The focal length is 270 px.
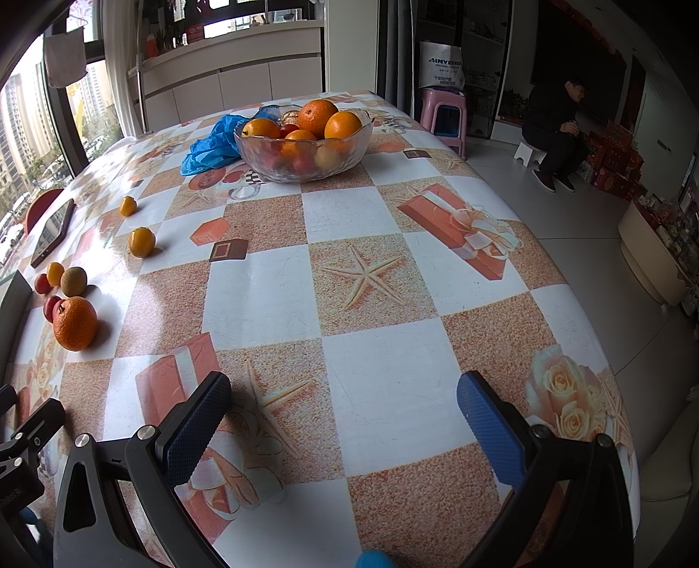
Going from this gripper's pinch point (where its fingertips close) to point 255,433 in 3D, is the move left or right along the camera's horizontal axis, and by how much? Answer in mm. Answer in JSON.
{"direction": "left", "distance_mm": 38}

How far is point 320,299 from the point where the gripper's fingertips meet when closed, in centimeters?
3.9

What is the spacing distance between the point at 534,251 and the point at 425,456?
0.512ft

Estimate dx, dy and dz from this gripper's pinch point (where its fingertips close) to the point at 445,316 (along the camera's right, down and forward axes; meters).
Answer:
(0.052, -0.027, 0.003)

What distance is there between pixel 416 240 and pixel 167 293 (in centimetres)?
16.2

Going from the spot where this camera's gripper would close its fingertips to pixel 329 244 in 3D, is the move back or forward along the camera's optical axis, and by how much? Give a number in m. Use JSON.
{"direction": "forward", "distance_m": 0.035}

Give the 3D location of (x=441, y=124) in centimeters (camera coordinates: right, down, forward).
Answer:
(59.8, -106.0, 130.7)

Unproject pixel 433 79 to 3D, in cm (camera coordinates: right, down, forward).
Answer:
(50.4, -122.6, 107.0)

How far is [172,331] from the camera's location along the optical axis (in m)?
0.13

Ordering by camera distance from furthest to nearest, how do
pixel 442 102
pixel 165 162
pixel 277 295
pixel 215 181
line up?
pixel 442 102 → pixel 165 162 → pixel 215 181 → pixel 277 295

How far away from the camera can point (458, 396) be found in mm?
105

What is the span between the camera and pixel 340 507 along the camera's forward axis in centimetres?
8.1

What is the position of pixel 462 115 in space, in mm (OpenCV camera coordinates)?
(735, -1123, 1248)

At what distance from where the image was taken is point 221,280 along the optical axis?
14.8 centimetres

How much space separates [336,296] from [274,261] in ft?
0.15

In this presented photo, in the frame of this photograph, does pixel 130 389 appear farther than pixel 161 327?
No

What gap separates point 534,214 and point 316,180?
1493mm

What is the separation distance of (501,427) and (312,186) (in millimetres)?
210

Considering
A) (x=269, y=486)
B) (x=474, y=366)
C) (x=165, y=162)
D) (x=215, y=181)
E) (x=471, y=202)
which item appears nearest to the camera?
(x=269, y=486)

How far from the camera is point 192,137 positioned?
1.115 ft

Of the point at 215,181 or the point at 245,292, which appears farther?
the point at 215,181

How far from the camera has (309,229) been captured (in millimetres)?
174

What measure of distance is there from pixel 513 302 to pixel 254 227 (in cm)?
17.5

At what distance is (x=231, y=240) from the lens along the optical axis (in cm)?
16.9

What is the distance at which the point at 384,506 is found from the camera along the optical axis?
3.18 inches

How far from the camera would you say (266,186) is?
21.3 cm

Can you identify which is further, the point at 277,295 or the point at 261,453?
the point at 277,295
